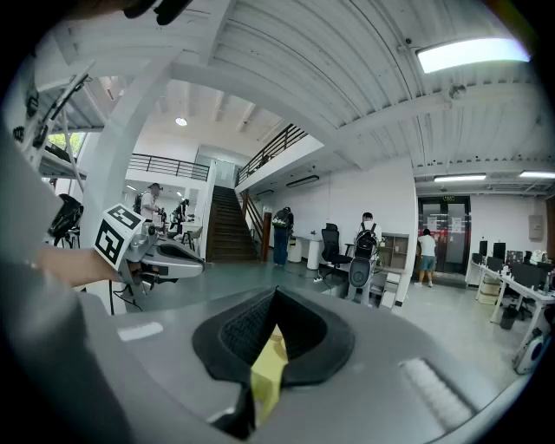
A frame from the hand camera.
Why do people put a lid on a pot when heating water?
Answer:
A lid traps heat and steam, so the water boils sooner.
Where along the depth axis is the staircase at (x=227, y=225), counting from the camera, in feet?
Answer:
around 12.5 ft
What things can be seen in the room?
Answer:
People, stairs, desks, office chairs, railings, ceiling lights
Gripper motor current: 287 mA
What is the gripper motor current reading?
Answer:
The gripper motor current is 287 mA.
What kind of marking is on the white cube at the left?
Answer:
Black-and-white square marker patterns
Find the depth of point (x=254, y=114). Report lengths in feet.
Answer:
around 15.4 ft
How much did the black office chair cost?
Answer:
The photo can't show what the chair cost.
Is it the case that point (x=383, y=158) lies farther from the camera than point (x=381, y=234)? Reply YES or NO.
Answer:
YES
